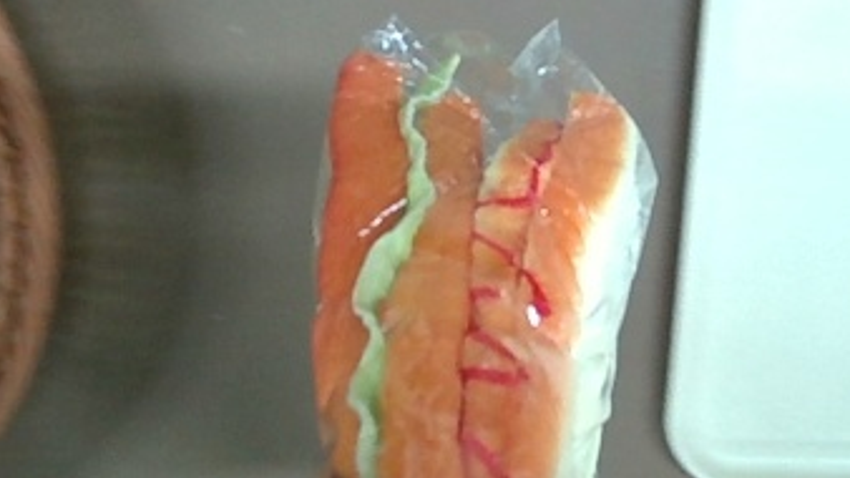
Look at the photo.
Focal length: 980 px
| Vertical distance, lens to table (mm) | 372 |
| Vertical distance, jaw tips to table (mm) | 219 |
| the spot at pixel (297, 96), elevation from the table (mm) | 0 |
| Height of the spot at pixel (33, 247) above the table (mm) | 58 |
